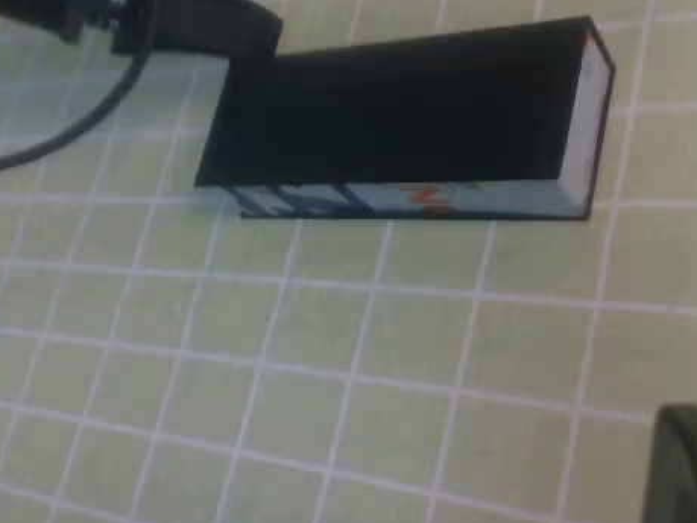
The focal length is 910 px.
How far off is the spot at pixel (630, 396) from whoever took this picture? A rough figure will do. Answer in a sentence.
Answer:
The estimated depth of the spot at pixel (630, 396) from the camera is 310 millimetres.
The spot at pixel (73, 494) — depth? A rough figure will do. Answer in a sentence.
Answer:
The distance between the camera and the spot at pixel (73, 494) comes out to 417 millimetres.
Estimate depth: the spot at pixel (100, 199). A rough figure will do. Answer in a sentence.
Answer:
The depth at the spot at pixel (100, 199) is 481 millimetres.
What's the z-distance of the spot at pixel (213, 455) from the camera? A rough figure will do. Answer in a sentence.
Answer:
The spot at pixel (213, 455) is at a depth of 386 millimetres.
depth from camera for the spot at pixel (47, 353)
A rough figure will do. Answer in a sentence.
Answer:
The spot at pixel (47, 353) appears at a camera distance of 459 millimetres.
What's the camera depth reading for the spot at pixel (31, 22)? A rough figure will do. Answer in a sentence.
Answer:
The spot at pixel (31, 22) has a depth from the camera of 388 millimetres.
